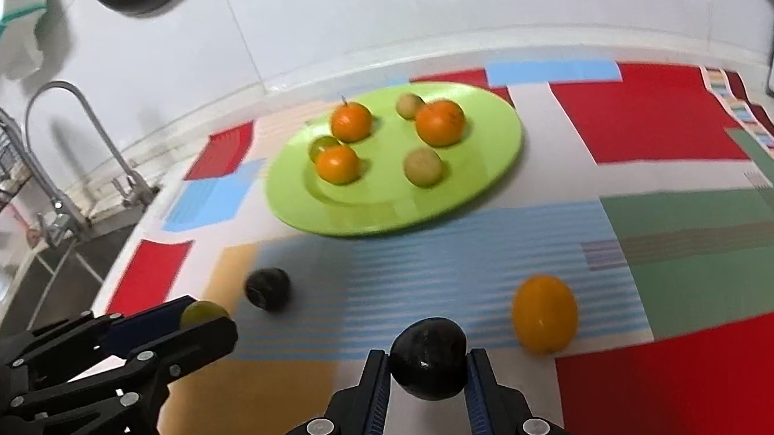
Is the dark purple fruit at (429, 367) too wide to fit in a gripper that opens to 10 millimeters? Reply YES or NO. YES
Which way does the loose orange at (544, 313) have to go in the picture to reach the patterned cloth at (712, 387)? Up or down? Down
Can you tell me if the patterned cloth at (712, 387) is right or left of the dark purple fruit at (429, 367) in this shot? Right
With the patterned cloth at (712, 387) as the goal, is the required motion of the loose orange at (544, 313) to the left or to the right in the image? Right
